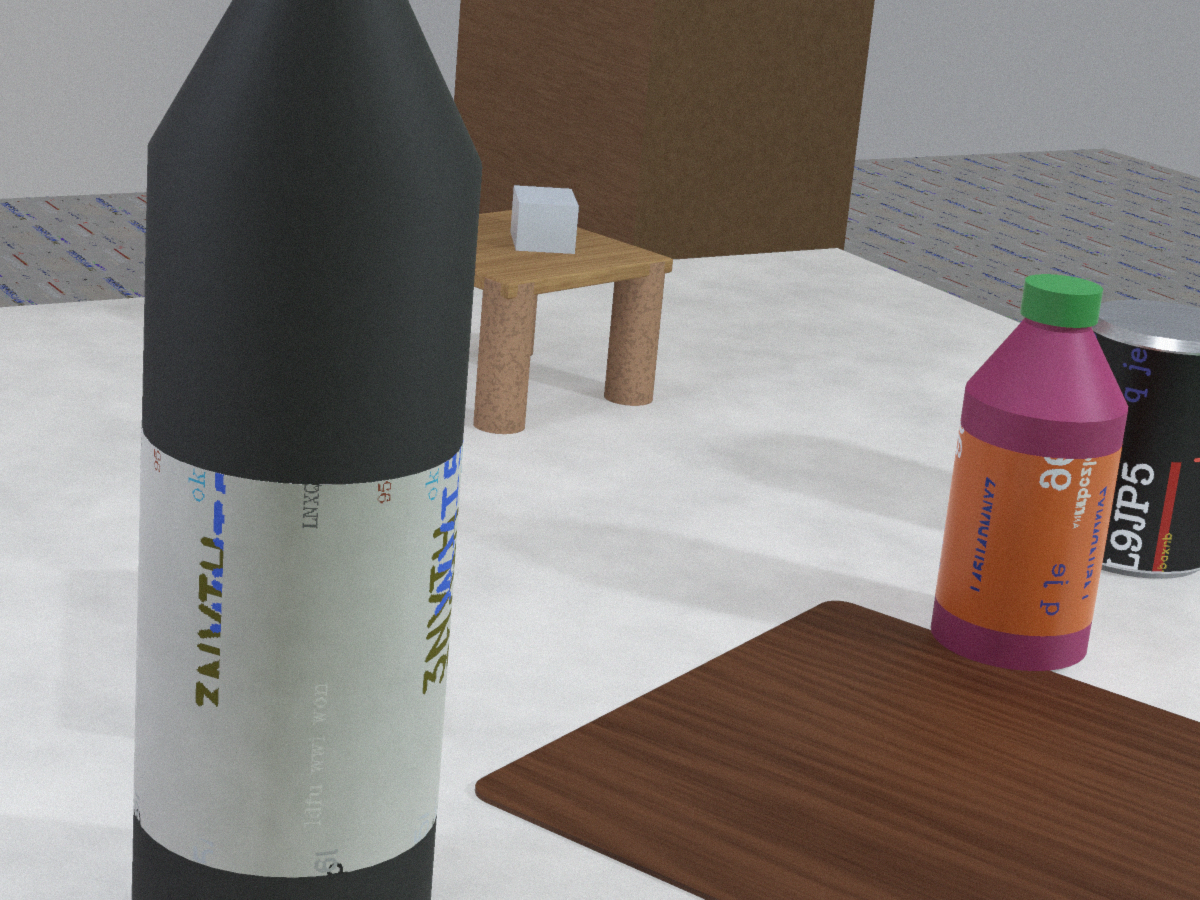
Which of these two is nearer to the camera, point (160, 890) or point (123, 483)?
point (160, 890)

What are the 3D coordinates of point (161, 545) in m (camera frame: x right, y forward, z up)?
(-0.117, 0.609, -0.026)

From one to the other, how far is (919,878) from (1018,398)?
0.216m

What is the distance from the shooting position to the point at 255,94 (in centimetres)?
56.7

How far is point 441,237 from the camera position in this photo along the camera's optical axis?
585 mm

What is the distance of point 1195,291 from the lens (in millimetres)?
5314

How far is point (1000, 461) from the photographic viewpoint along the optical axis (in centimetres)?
87.5

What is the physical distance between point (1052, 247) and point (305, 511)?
5196 mm

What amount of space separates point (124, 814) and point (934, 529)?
0.447m

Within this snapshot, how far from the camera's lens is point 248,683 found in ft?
1.987

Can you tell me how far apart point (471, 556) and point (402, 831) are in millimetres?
332

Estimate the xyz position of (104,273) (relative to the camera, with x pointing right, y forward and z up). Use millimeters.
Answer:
(-1013, 4651, 361)

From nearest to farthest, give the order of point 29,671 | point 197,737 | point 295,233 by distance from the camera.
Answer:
point 295,233
point 197,737
point 29,671

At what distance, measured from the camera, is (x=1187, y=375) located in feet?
3.201

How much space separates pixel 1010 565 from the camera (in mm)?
884

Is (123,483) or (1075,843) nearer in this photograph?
(1075,843)

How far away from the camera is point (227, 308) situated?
0.575 metres

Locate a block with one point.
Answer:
(544, 219)
